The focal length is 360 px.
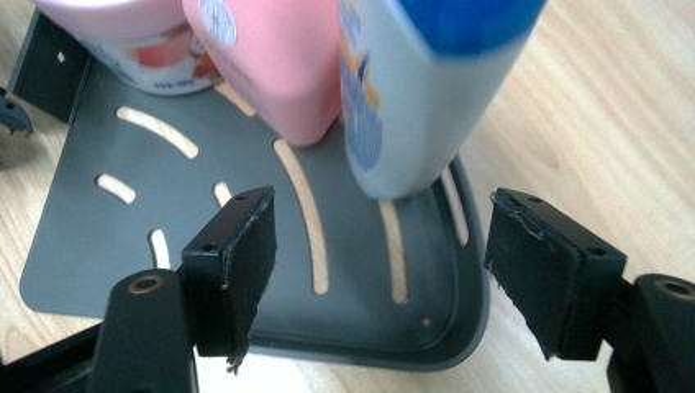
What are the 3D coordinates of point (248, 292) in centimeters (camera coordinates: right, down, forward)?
(-2.2, 2.2, 8.0)

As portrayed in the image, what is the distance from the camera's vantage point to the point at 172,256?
0.185m

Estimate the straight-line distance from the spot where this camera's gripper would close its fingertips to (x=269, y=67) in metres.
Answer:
0.065

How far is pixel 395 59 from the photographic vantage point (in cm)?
8.2

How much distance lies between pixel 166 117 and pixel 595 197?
0.244 m

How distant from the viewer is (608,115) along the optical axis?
0.205 metres

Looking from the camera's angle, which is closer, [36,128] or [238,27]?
[238,27]

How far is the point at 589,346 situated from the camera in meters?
0.071

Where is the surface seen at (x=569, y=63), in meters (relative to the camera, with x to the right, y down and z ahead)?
(0.134, -0.080, 0.213)

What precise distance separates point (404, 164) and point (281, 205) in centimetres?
8.8

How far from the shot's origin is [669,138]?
20.1 cm

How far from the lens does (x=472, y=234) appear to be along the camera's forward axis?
0.152 meters

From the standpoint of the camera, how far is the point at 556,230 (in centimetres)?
7.6

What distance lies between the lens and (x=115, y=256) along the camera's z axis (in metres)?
0.185

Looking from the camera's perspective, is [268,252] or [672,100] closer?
[268,252]

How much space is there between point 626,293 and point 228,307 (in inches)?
3.04

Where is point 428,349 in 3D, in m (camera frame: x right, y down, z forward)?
(0.039, 0.074, 0.171)

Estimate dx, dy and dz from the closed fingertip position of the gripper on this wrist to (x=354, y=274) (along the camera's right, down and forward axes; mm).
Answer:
(-5, 34, 71)

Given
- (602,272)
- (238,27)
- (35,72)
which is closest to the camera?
(602,272)

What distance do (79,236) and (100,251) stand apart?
0.048 feet

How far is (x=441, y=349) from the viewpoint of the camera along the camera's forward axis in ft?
0.521

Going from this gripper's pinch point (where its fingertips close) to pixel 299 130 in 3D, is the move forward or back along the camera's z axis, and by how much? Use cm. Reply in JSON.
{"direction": "forward", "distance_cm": 5.7}

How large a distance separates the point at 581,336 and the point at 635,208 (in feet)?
0.541

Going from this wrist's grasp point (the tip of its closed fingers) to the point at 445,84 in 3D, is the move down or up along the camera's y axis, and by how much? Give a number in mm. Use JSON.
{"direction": "up", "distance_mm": 32}

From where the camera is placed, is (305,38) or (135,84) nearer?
(305,38)

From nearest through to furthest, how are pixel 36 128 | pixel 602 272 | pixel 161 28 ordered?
pixel 602 272 < pixel 161 28 < pixel 36 128

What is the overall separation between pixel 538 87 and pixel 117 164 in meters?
0.245
